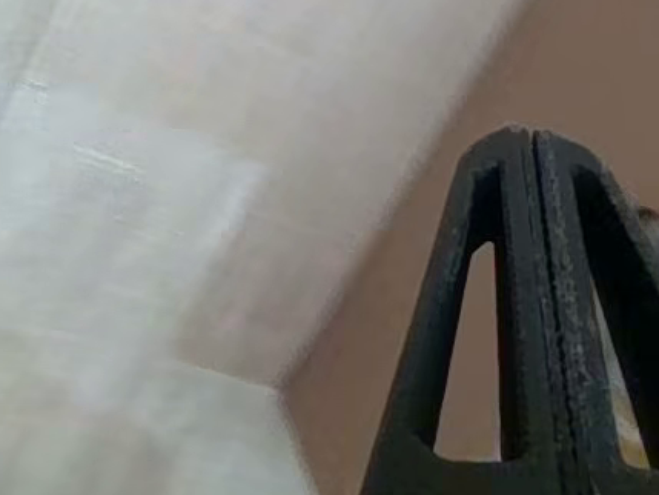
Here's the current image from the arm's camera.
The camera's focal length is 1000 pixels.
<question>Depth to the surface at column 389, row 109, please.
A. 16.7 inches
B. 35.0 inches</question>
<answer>A.</answer>
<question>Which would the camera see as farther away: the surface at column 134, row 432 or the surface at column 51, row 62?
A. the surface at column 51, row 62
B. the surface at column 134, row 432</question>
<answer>B.</answer>
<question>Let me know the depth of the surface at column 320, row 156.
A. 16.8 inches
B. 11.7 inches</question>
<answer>A.</answer>
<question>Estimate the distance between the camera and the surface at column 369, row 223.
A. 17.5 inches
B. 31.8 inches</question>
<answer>A.</answer>
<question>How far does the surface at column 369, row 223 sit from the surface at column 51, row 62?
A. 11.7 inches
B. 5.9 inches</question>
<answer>B.</answer>
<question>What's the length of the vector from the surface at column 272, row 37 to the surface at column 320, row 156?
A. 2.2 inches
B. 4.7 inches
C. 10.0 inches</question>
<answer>A.</answer>
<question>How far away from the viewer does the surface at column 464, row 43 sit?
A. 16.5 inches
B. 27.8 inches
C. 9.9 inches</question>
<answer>A.</answer>
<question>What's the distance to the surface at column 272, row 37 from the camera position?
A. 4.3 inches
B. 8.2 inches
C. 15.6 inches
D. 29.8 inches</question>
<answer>C.</answer>
